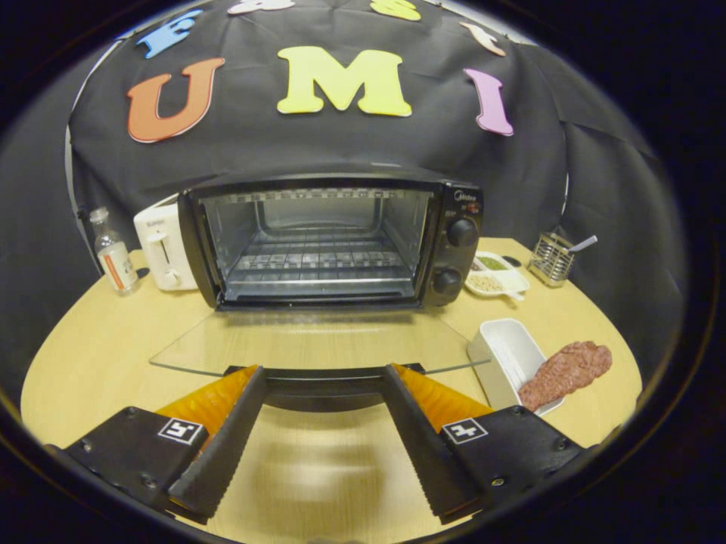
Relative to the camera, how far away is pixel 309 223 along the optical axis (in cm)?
46.2

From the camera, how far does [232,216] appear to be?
29.6 cm

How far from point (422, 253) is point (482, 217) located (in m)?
0.088

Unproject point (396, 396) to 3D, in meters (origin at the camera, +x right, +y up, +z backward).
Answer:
(0.021, -0.076, -0.115)

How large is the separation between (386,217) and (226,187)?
29.4 cm

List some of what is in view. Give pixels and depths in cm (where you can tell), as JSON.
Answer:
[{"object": "white divided dish", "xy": [500, 274], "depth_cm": 42.1}, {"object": "white tray", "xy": [504, 351], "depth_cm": 25.8}, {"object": "small bottle", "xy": [115, 259]}, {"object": "wooden table", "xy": [92, 362]}, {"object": "black toaster oven", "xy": [327, 242], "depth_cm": 42.0}, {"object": "white toaster", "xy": [162, 253], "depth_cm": 28.2}]

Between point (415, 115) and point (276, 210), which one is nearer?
point (276, 210)

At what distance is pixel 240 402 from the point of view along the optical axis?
9.0 centimetres

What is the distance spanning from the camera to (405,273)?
333 mm

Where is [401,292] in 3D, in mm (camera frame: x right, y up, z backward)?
(50, -31, -315)

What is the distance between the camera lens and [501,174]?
65.0cm

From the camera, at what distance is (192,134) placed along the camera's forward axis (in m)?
0.404

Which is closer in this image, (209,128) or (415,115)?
(209,128)

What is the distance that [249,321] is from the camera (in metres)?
0.295

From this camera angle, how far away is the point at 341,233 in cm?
45.7

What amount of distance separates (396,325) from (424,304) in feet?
0.160

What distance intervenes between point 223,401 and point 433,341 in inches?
10.12

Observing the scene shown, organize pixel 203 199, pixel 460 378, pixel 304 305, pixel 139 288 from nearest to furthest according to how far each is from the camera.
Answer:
pixel 203 199 → pixel 460 378 → pixel 304 305 → pixel 139 288
